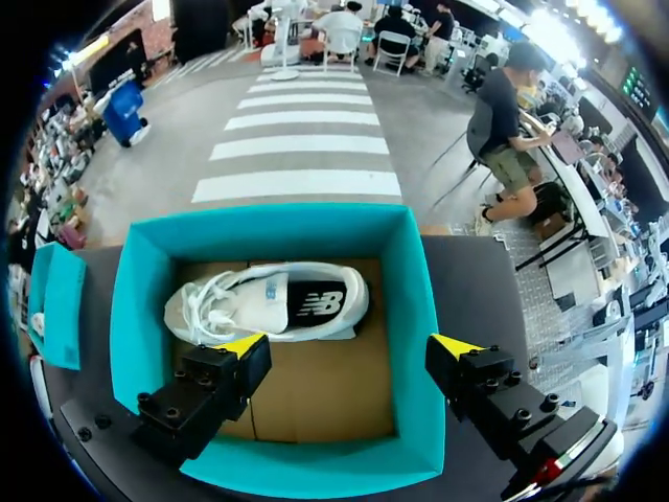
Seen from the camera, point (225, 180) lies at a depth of 1.34 meters.
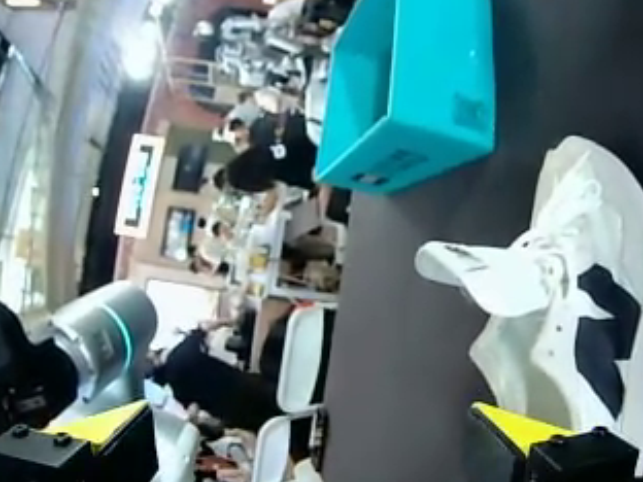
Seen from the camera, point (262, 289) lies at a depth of 2.77 meters.
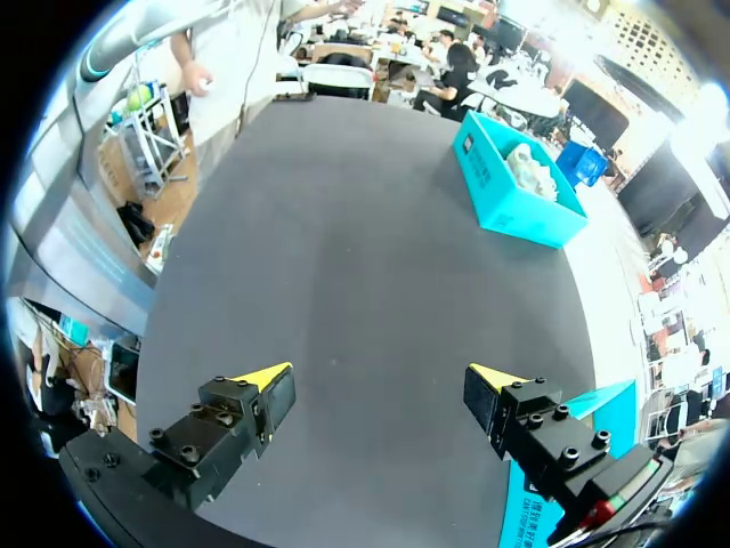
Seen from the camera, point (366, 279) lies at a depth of 0.39 meters.
